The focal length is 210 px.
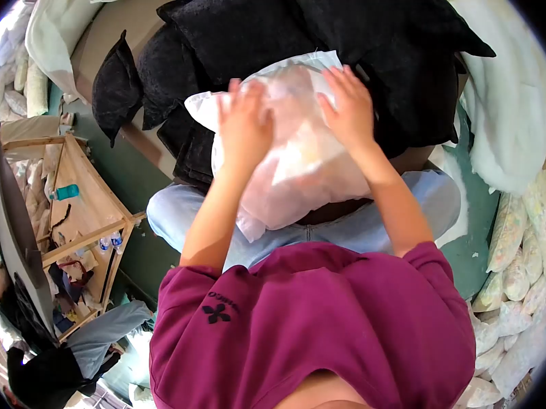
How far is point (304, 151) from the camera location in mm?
385

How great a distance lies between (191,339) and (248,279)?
0.19m

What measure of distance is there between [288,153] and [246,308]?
27.9 cm

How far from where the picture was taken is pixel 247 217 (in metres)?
0.48

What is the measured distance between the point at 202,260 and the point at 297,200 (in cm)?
23.2

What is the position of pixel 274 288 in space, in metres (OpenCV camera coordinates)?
(0.004, 0.140, 0.332)

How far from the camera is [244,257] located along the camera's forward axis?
49.5cm

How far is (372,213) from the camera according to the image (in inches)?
18.73

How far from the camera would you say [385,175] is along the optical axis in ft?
1.07

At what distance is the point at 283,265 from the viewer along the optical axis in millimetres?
422

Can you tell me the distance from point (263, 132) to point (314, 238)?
31.4 centimetres

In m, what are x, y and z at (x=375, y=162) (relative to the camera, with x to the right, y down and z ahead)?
(0.177, -0.072, 0.324)

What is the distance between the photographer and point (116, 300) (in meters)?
1.30

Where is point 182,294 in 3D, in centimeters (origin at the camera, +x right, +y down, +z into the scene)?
(-13.4, 13.5, 27.0)

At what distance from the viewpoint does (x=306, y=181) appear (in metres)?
0.41

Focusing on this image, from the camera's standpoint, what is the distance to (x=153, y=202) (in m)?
0.49

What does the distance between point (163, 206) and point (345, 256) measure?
438 mm
